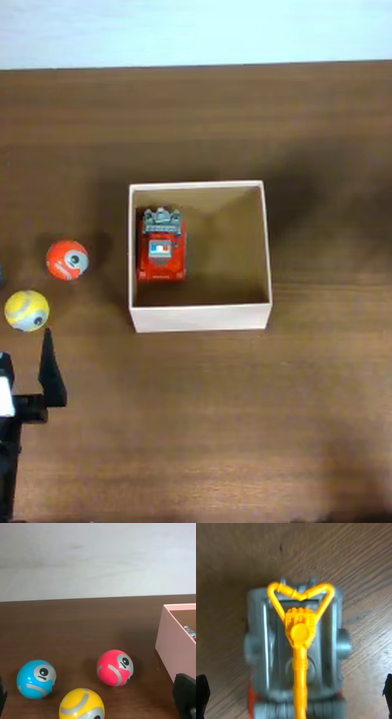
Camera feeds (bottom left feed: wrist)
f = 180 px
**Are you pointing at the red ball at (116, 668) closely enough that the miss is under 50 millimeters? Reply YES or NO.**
NO

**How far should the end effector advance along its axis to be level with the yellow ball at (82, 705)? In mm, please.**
About 73 millimeters, forward only.

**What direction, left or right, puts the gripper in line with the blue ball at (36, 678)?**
Left, I think.

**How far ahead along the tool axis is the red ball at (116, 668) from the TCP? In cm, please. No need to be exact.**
The red ball at (116, 668) is 14 centimeters ahead.

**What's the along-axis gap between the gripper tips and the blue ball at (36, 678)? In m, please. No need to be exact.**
0.12 meters from the fingertips.

